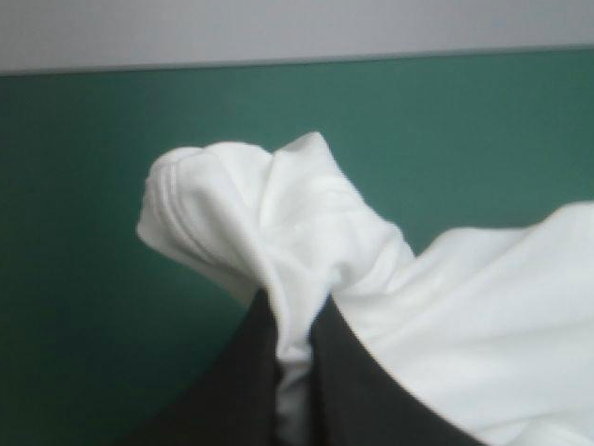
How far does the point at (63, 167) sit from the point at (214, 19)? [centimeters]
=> 17.9 centimeters.
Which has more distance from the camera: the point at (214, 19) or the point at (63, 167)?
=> The point at (214, 19).
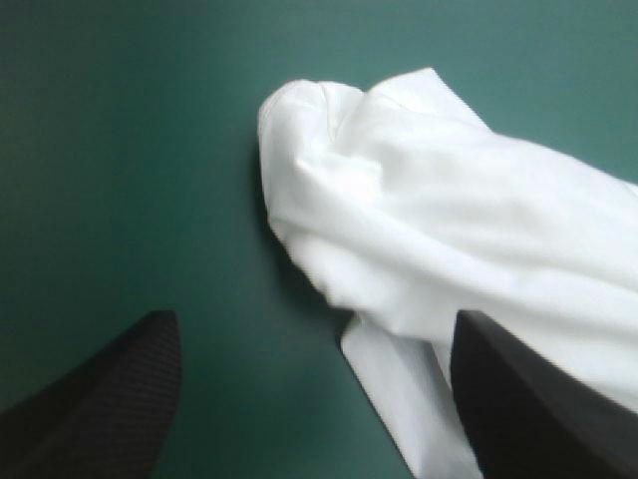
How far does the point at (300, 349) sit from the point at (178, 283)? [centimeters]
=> 5.8 centimeters.
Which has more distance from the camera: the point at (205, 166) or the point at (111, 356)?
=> The point at (205, 166).
